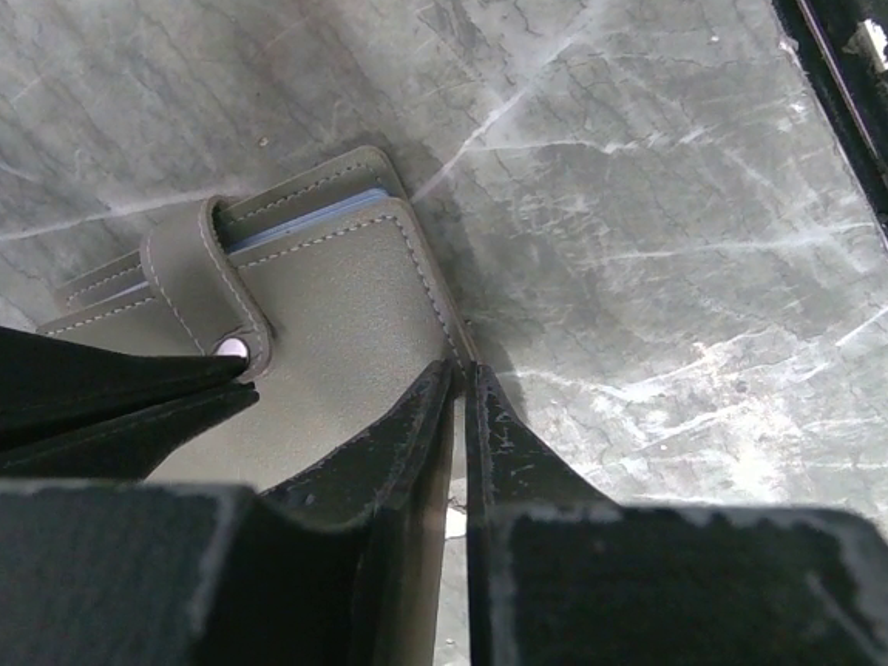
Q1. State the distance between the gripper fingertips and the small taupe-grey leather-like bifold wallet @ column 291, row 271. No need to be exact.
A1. About 5 centimeters

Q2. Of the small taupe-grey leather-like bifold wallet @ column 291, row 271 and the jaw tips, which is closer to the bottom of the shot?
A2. The jaw tips

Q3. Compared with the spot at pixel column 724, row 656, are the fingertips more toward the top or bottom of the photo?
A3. Top

